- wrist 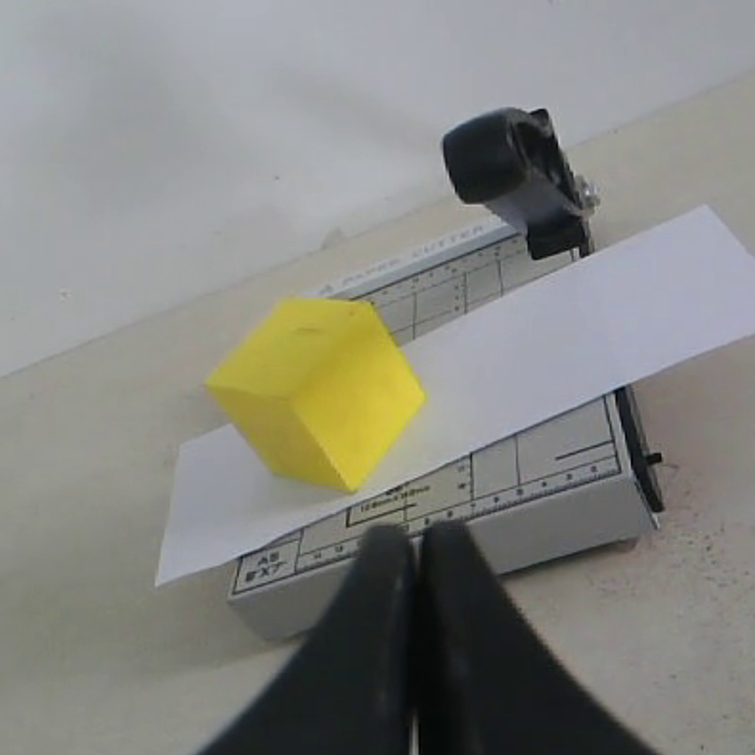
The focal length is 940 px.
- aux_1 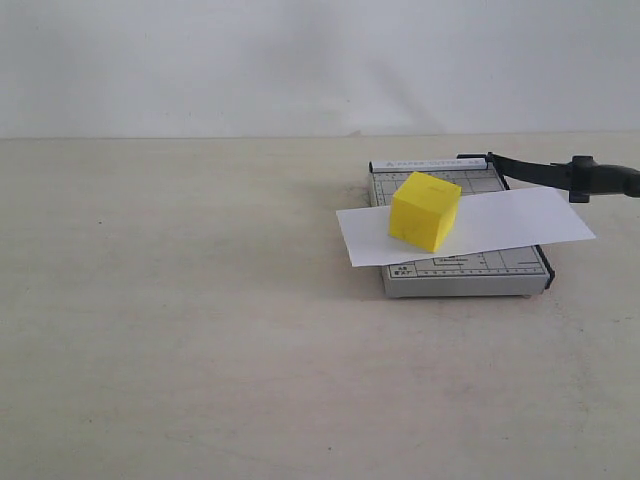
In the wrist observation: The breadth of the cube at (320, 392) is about 3.3 inches.
